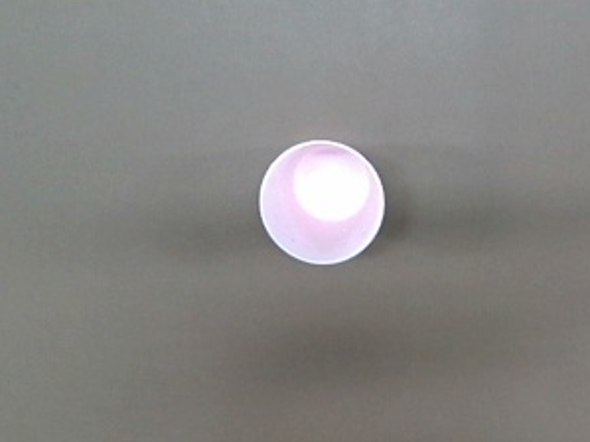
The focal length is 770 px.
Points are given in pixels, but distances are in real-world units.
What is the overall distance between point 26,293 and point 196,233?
13.2 centimetres

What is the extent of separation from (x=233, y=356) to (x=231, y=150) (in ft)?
0.50

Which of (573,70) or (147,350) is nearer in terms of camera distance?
(573,70)

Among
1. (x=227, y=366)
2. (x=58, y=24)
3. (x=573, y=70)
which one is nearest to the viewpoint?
(x=573, y=70)

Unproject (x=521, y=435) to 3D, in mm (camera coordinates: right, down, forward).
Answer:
(177, 168, 573)

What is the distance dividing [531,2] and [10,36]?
35.2cm

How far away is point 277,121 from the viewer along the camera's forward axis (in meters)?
0.55

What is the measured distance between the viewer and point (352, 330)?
572mm

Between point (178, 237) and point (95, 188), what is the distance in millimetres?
66

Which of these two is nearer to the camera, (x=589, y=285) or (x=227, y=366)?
(x=589, y=285)

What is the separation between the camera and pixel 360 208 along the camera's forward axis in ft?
1.78

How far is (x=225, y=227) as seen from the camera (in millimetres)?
567

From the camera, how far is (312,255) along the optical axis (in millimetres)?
496

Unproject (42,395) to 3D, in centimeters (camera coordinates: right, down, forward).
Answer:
(-18.7, 13.3, 60.8)

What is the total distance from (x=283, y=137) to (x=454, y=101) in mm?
123

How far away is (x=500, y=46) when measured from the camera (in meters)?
0.52

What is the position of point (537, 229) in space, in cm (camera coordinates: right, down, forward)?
(17.7, 0.6, 54.2)

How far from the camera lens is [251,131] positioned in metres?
0.55

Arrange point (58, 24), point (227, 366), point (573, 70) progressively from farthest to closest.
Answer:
point (227, 366) → point (58, 24) → point (573, 70)

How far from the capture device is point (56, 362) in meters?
0.60

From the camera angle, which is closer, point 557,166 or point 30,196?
point 557,166

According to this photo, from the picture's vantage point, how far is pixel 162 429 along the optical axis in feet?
1.98

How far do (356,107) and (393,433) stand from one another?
0.821 ft
